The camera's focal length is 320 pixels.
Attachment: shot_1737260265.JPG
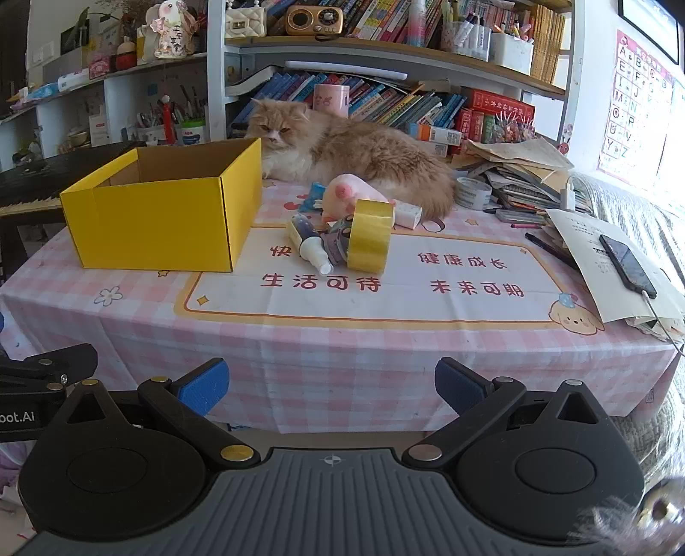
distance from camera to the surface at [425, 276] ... 386 millimetres.
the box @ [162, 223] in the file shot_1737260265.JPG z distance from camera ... 321 millimetres.
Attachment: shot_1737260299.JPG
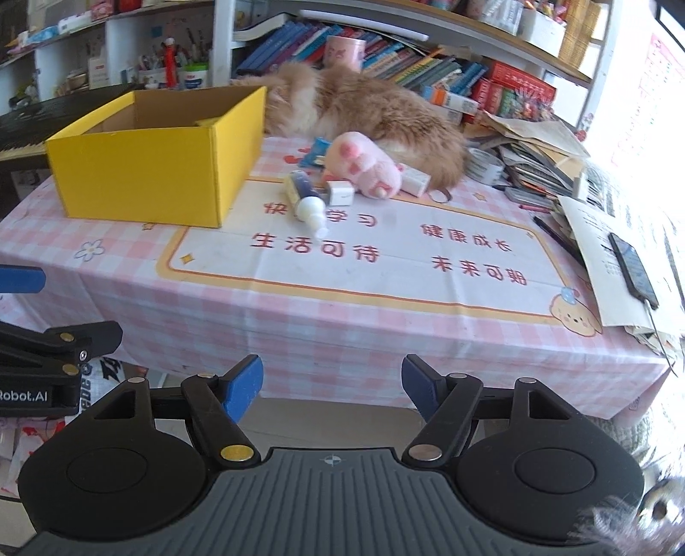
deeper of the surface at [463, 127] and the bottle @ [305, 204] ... The surface at [463, 127].
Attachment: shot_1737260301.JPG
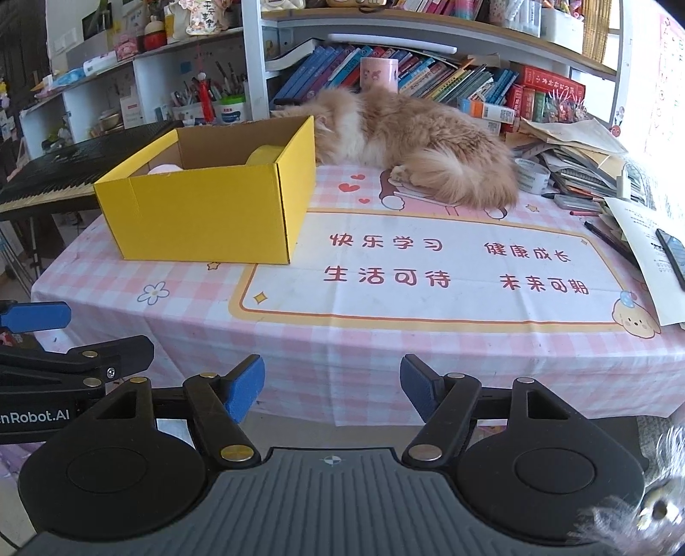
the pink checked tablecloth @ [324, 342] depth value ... 274 millimetres.
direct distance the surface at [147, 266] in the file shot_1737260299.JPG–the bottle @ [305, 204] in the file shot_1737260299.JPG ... 180 millimetres.
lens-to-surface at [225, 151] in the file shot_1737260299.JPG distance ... 297 millimetres.
